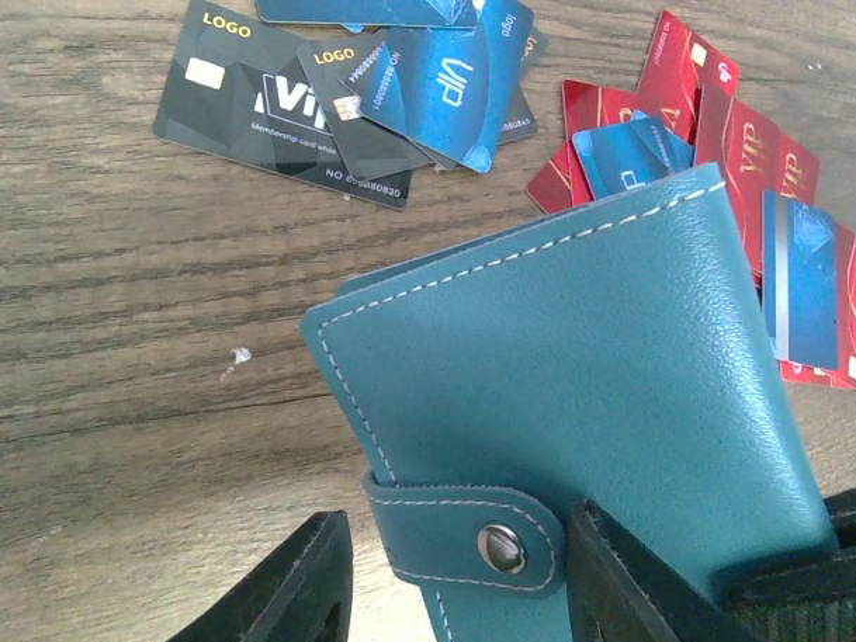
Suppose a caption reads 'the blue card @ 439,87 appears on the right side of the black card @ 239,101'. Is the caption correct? Yes.
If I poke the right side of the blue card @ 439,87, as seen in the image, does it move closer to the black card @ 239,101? Yes.
